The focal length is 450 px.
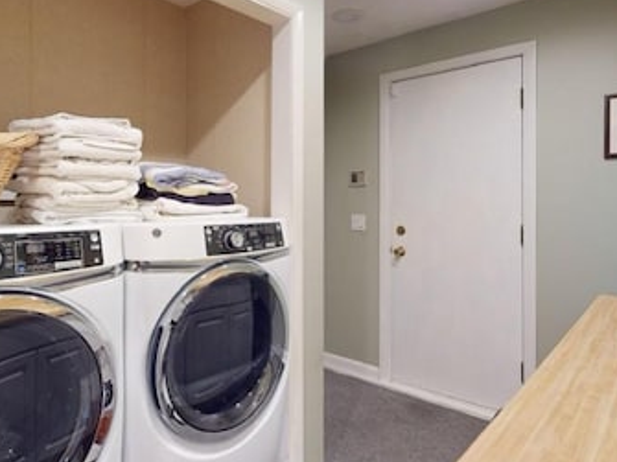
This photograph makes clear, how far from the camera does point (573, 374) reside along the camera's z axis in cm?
92

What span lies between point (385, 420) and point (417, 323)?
0.63m

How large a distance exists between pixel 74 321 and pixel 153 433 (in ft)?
1.29

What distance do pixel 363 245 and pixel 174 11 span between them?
1873 mm

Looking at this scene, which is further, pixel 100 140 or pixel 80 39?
pixel 80 39

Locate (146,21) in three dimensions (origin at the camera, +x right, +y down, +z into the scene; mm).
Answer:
(-783, -1012, 2073)

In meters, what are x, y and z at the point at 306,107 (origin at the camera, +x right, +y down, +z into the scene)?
(-0.01, -0.51, 1.82)

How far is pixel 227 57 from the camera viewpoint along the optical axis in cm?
203

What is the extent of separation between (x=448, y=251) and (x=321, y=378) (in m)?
1.20

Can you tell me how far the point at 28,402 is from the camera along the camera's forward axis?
99cm

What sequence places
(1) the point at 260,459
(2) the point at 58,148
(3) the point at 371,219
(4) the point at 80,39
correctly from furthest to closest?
(3) the point at 371,219, (4) the point at 80,39, (1) the point at 260,459, (2) the point at 58,148

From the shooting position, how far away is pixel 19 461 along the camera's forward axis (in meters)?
0.98

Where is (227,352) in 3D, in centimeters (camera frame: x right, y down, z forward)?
(-26, 38, 145)

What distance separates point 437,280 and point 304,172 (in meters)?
1.36

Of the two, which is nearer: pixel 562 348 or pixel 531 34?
pixel 562 348

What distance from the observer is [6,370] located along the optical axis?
0.96m

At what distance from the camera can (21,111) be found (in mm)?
1693

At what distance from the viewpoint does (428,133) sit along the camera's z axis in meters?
2.79

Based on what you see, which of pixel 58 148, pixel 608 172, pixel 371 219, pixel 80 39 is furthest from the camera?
pixel 371 219

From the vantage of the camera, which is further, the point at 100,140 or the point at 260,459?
the point at 260,459

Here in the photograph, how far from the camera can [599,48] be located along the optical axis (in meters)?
2.21

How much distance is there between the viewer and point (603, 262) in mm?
2273

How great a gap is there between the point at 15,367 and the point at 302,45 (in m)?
1.45
